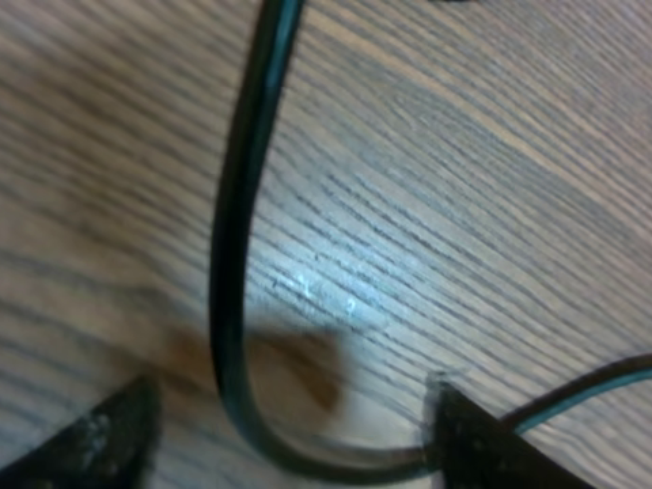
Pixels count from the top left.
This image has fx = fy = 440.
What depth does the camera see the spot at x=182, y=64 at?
Approximately 11.4 cm.
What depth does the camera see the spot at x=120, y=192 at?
Approximately 10.9 cm.
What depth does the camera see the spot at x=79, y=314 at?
Approximately 10.6 cm.
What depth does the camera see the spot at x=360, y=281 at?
Approximately 12.7 cm.
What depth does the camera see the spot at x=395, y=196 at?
Approximately 13.1 cm.
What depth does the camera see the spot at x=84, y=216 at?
Approximately 10.7 cm.
